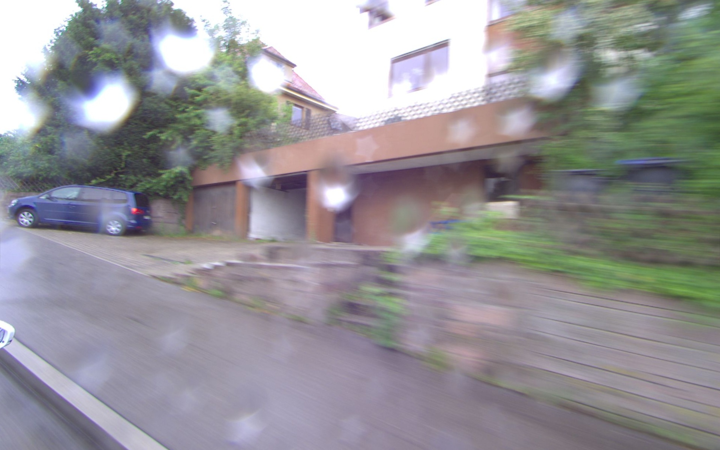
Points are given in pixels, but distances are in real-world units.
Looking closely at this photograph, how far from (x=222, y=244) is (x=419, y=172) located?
6.65 m

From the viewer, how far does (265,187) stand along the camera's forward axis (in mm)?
14565

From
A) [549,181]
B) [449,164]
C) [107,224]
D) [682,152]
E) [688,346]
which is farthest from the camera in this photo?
[107,224]

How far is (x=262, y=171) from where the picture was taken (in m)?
13.0

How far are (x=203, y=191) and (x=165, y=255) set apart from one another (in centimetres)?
683

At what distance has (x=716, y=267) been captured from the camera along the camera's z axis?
9.41 ft

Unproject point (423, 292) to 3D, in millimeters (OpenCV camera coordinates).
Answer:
(663, 594, 3957)

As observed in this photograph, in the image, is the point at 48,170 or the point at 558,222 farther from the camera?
the point at 48,170

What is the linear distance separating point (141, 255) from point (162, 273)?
2647mm

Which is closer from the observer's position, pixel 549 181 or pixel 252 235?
pixel 549 181

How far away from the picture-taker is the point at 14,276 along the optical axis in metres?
5.97

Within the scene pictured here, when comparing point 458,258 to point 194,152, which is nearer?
point 458,258

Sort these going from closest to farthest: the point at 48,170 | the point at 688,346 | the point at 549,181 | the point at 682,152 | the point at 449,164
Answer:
the point at 688,346 < the point at 682,152 < the point at 549,181 < the point at 449,164 < the point at 48,170

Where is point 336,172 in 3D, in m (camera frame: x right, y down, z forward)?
(-0.82, -1.95, 12.01)

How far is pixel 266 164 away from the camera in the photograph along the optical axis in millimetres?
12820

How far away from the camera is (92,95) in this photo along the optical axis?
13495mm

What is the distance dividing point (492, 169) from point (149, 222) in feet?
40.6

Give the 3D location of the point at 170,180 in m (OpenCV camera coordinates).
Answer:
(-7.60, -2.09, 14.71)

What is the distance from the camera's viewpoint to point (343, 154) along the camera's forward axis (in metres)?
10.8

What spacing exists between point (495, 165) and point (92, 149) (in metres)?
14.0

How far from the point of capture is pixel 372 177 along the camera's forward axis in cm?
1235

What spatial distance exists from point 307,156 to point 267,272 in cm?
708

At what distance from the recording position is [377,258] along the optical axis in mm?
5869
